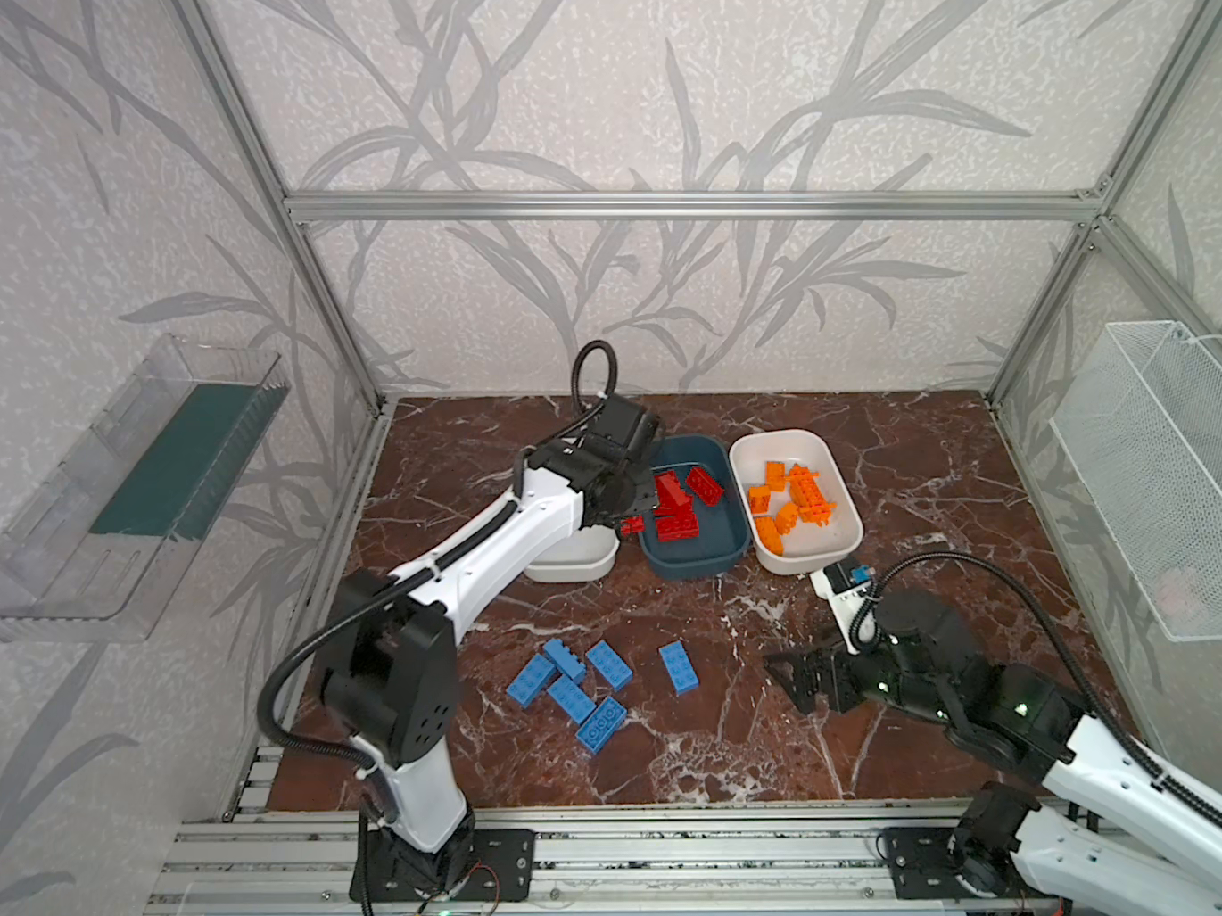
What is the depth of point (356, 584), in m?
0.481
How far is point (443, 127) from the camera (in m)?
0.895
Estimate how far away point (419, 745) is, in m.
0.485
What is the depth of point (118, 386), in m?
0.692
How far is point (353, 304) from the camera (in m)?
1.106
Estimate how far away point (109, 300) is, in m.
0.684
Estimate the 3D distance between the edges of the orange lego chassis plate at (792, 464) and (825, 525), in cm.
11.2
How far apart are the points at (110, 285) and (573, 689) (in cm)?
69.2
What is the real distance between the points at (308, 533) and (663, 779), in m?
0.684
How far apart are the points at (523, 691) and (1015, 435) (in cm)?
98.2
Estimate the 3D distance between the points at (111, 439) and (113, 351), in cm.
9.2
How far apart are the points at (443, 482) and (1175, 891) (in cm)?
102.3
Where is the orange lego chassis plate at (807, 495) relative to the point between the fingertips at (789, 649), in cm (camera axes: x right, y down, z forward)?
8.4, -16.0, 27.9
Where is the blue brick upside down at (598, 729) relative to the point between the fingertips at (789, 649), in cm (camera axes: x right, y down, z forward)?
-22.8, 12.4, 7.8
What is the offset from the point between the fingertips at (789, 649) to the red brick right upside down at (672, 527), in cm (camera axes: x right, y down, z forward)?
-12.9, -11.1, 26.4
